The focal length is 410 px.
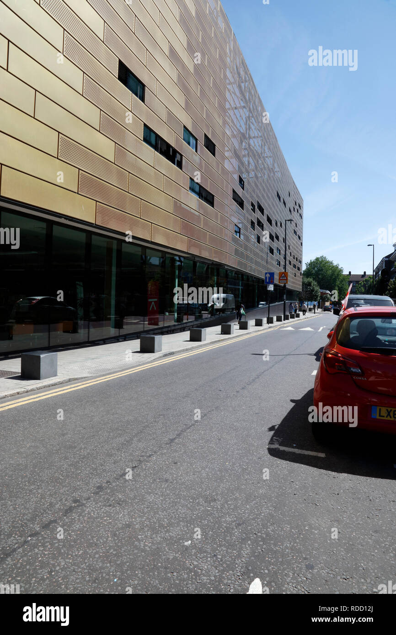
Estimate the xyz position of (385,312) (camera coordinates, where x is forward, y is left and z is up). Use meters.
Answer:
(4.74, -2.20, 0.06)

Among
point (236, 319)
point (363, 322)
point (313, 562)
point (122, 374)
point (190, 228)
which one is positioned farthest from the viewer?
point (236, 319)

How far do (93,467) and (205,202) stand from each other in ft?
78.1

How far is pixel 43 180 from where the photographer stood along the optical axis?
454 inches

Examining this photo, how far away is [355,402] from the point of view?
4.29m

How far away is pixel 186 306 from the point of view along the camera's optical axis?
24734 mm

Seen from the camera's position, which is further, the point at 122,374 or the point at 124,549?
the point at 122,374

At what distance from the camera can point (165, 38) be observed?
1944 centimetres

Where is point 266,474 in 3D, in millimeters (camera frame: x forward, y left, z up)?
(3898, -662, -1515)

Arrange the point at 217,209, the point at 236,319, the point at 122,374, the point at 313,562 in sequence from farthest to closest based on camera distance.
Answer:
the point at 236,319 > the point at 217,209 > the point at 122,374 > the point at 313,562

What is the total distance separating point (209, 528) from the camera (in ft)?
9.62

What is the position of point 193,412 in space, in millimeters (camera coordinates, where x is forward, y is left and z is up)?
(6066, 72, -1420)

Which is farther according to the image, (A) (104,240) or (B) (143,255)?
(B) (143,255)

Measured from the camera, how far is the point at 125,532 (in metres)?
2.88

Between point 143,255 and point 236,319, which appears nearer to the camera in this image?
point 143,255

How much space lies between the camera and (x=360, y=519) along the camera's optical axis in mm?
3119

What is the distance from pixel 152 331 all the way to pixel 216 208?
1237 centimetres

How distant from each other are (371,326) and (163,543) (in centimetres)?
337

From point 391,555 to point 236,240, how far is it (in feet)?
107

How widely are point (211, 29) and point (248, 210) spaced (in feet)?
51.4

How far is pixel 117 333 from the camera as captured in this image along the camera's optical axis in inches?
663

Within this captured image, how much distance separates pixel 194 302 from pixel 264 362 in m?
14.9

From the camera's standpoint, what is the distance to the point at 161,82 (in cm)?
1923
